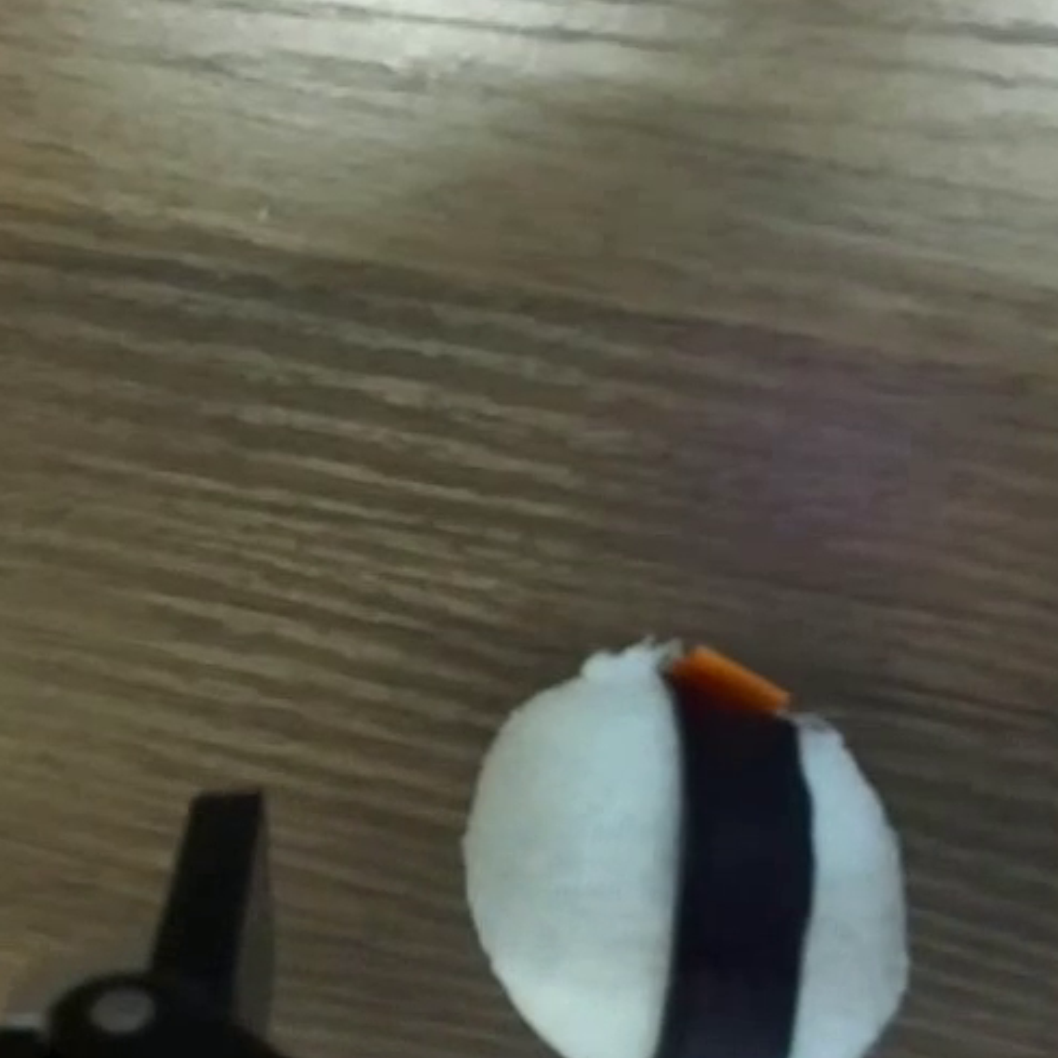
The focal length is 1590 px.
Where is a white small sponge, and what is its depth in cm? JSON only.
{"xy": [574, 873], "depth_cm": 15.4}
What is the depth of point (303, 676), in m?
0.189
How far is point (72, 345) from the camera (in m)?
0.186
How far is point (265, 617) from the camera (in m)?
0.188
